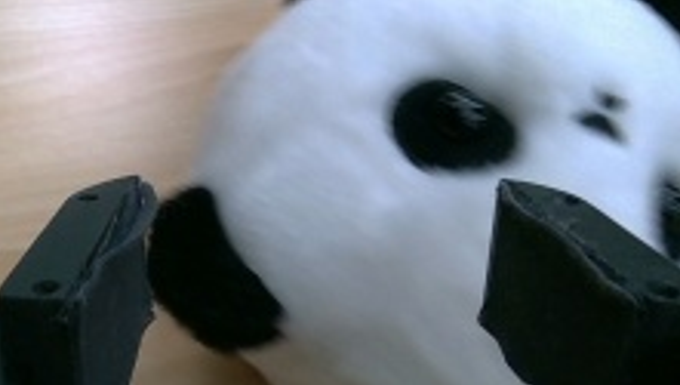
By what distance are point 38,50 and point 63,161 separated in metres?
0.059

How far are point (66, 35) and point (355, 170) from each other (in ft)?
0.551

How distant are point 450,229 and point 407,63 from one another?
0.128 feet

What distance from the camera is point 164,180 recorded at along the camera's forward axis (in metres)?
0.226

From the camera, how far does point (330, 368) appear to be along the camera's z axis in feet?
0.496

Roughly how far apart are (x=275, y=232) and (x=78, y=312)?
0.077 meters

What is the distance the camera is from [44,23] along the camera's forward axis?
10.12 inches

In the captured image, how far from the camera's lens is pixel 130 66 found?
0.847ft

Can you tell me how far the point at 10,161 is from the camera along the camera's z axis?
0.208 meters

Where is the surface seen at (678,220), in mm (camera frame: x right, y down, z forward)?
(77, 7, 164)

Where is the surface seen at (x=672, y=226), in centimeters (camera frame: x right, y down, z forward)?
(7.5, 0.8, 16.3)

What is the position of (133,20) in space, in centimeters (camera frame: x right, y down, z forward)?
(-8.8, -7.3, 27.8)

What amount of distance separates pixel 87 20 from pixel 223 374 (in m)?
0.164

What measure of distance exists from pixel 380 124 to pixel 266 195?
0.029 m

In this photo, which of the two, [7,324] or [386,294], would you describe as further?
[386,294]

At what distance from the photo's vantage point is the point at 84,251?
7.8 cm

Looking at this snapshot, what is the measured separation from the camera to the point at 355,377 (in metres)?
0.151

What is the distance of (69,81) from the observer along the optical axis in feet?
0.790

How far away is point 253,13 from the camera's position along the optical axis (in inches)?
12.22
